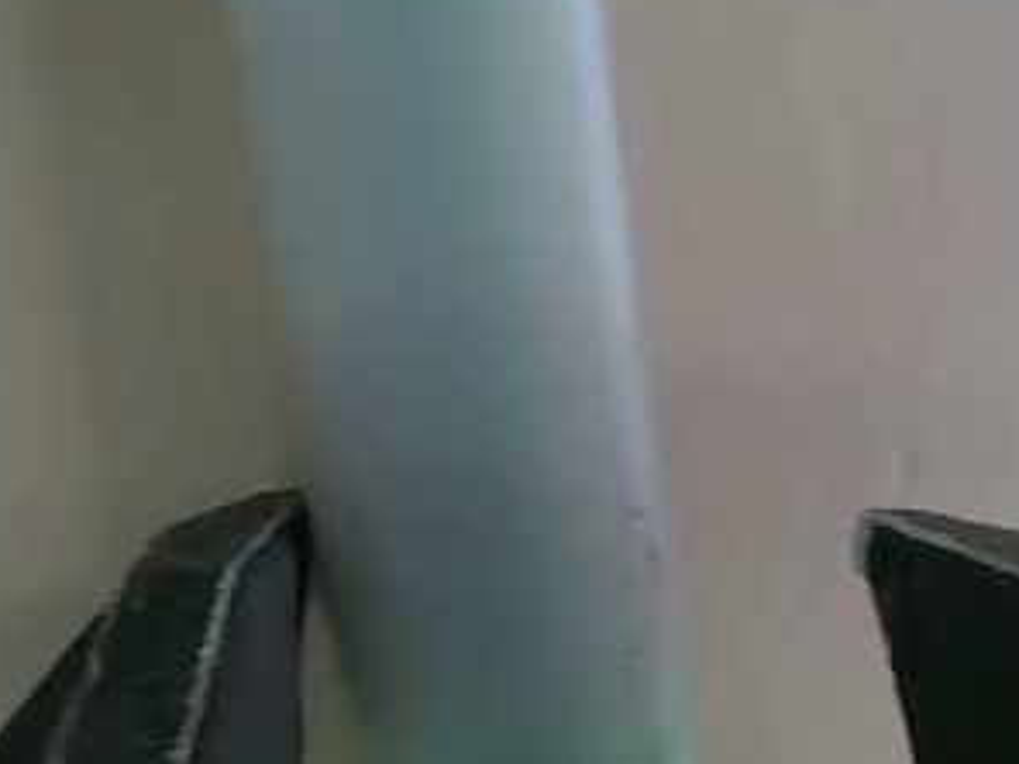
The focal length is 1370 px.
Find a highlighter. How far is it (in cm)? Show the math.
Pixel: (456, 328)
Opposite edges: (310, 496), (655, 451)
Span in pixels = sqrt((655 - 310)^2 + (496 - 451)^2) = 348 px
True span: about 2.5 cm
Distance = focal length * true span / span in pixels = 1370 * 2.5 / 348 = 9.8 cm
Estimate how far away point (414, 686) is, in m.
0.099
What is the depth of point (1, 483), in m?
0.103
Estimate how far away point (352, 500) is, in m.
0.097
